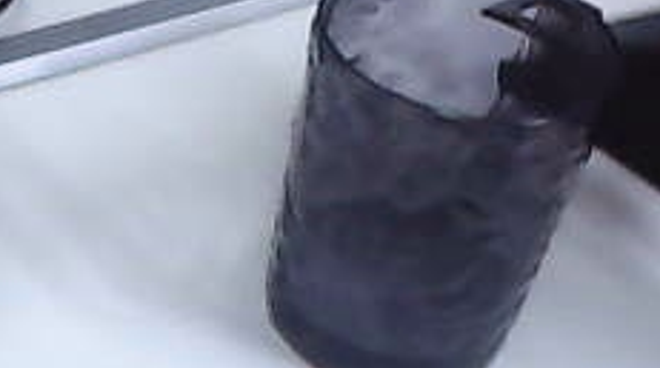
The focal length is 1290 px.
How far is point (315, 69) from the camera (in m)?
0.313
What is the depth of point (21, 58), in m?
0.452
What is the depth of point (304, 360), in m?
0.372
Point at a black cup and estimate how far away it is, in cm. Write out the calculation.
Location: (461, 75)
Endpoints: (296, 126), (555, 222)
Size in the image = sqrt((555 - 296)^2 + (222 - 126)^2) = 276 px
True size ≈ 6.9 cm
Depth = focal length * true size / size in the image = 1290 * 6.9 / 276 = 32.2 cm
